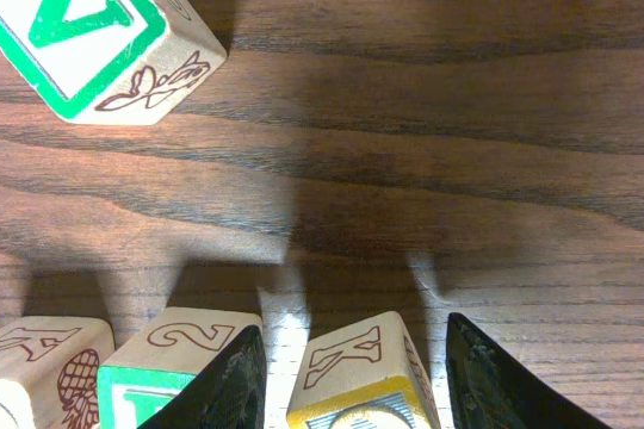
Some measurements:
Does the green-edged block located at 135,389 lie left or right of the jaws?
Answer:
I'm going with left.
